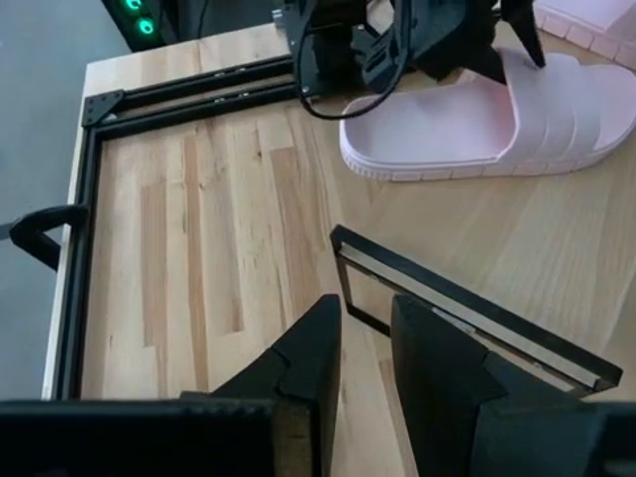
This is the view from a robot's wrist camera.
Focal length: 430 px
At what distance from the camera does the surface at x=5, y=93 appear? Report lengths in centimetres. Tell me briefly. The surface at x=5, y=93 is at a depth of 216.3cm.
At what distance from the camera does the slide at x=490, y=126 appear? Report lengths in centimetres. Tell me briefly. The slide at x=490, y=126 is at a depth of 36.9cm.
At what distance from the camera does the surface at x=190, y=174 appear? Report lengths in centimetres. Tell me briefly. The surface at x=190, y=174 is at a depth of 59.9cm.
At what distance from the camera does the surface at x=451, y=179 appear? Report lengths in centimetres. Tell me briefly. The surface at x=451, y=179 is at a depth of 36.1cm.
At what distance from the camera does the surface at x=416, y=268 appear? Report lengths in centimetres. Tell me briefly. The surface at x=416, y=268 is at a depth of 29.2cm.
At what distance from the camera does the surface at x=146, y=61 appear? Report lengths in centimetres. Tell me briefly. The surface at x=146, y=61 is at a depth of 72.2cm.
